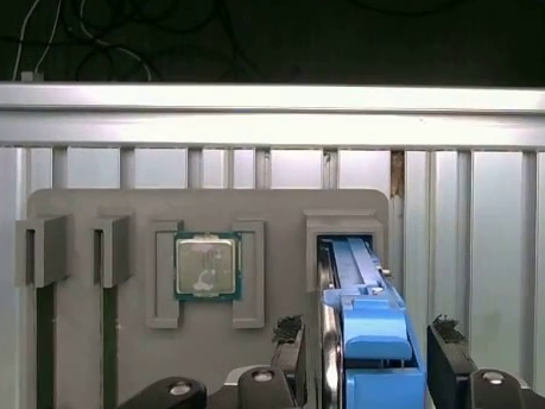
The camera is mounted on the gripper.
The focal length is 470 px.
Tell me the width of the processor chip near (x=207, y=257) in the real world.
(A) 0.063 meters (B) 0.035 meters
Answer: B
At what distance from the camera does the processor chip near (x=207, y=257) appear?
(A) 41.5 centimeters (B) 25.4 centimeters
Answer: B
